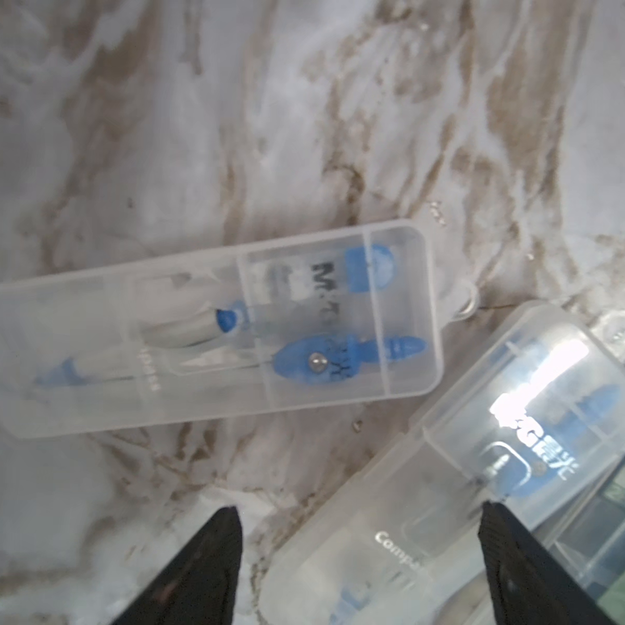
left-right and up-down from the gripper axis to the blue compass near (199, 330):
0.048 m to the left; 0.041 m up
